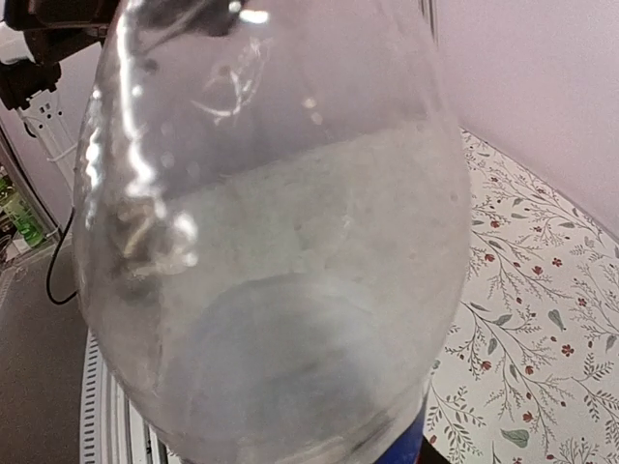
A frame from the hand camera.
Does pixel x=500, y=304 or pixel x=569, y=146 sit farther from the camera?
Pixel x=569, y=146
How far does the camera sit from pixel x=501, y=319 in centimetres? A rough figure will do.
35 cm
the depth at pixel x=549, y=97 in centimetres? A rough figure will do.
45 cm
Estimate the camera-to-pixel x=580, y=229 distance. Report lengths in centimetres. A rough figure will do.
41 cm
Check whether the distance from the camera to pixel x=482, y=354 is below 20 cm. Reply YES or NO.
NO
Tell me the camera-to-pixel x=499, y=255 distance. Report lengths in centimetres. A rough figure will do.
42 cm
